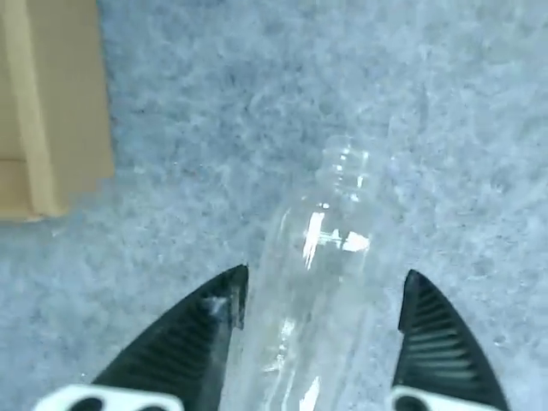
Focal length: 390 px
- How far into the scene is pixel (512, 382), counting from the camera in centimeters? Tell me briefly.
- Around 17.0 cm.
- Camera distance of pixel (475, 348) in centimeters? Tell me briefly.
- 8.7 cm, roughly.
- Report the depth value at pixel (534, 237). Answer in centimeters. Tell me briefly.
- About 14.3 cm.
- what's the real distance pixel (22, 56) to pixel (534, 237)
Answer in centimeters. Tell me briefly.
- Around 16.7 cm.
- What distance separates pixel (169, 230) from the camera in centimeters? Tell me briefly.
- It's 14.5 cm away.
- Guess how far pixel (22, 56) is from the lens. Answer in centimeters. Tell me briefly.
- Depth: 8.3 cm.
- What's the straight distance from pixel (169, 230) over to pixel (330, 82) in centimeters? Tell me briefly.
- I get 7.9 cm.
